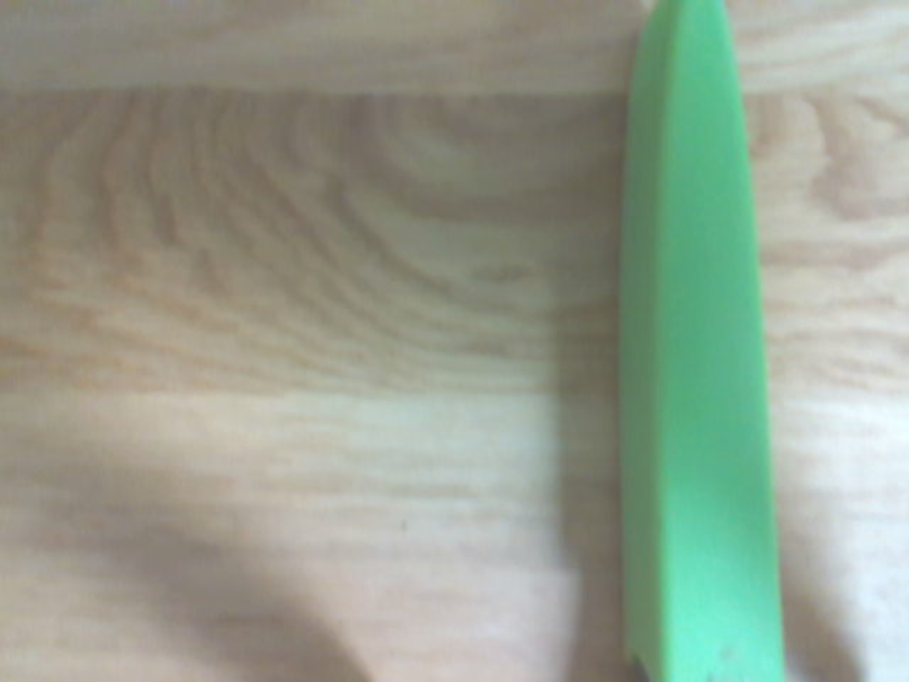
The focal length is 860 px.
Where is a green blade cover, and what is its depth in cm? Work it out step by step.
Location: (702, 574)
Endpoints: (620, 345), (762, 339)
Size in pixels = √((762 − 620)² + (345 − 339)²) = 142 px
Real size ≈ 2.2 cm
Depth = focal length × real size / size in pixels = 860 × 2.2 / 142 = 13.3 cm
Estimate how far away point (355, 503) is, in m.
0.15
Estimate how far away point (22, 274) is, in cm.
14.4
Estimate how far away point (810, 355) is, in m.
0.15
